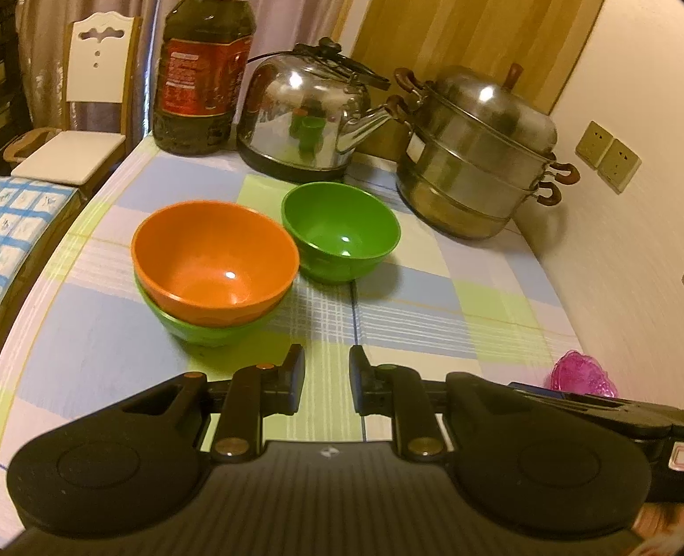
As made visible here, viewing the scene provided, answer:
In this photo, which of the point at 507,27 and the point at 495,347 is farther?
the point at 507,27

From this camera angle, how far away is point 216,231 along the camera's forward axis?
0.338m

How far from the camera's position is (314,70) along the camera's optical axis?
0.469m

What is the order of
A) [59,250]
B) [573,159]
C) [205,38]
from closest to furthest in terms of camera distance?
[59,250] < [205,38] < [573,159]

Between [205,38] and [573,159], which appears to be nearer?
[205,38]

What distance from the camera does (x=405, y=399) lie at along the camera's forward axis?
3.27 inches

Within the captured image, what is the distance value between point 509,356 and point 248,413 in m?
0.465

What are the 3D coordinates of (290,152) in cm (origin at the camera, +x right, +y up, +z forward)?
(-8.6, 21.2, 52.3)

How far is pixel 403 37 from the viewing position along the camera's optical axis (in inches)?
21.03

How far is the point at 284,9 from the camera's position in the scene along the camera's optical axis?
1.069m

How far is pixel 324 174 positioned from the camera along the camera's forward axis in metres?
0.568

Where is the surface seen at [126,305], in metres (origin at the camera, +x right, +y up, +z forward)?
(-0.234, -0.031, 0.303)

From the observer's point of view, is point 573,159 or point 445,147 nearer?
point 445,147

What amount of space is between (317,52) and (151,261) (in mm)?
456

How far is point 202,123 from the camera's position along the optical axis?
0.482 meters

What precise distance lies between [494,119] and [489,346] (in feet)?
1.158

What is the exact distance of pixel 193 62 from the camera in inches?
15.33

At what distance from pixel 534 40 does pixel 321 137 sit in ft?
1.879

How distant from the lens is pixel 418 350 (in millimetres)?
398

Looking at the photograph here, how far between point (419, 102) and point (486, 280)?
34.4 cm

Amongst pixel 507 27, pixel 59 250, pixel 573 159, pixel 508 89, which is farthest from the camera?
pixel 573 159

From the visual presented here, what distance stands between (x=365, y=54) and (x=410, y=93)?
0.459 feet

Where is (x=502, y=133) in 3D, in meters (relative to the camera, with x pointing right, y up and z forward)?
(0.260, 0.230, 0.449)
